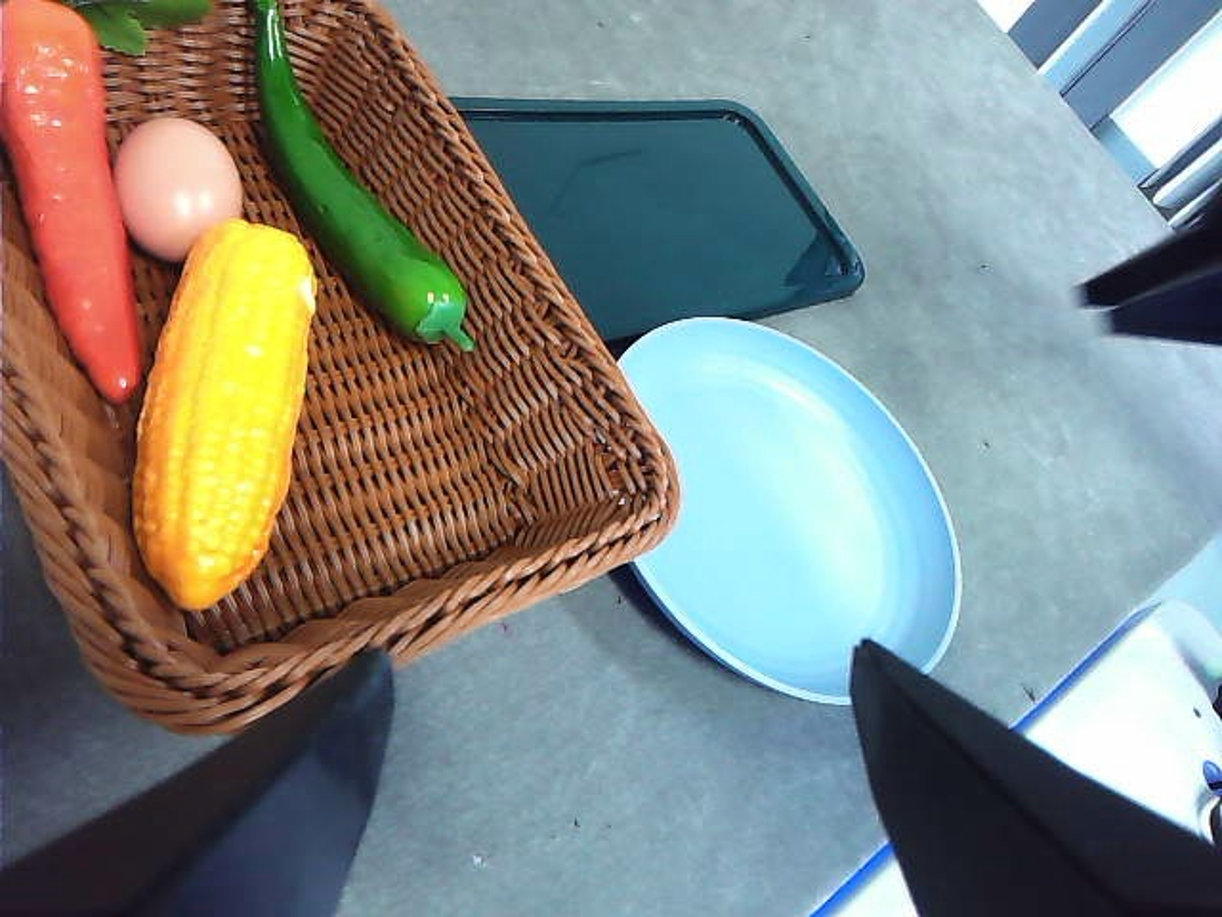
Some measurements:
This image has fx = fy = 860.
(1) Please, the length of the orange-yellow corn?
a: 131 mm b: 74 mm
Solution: a: 131 mm
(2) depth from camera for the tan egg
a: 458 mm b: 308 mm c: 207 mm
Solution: b: 308 mm
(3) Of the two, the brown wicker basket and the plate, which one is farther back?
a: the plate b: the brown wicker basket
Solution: a: the plate
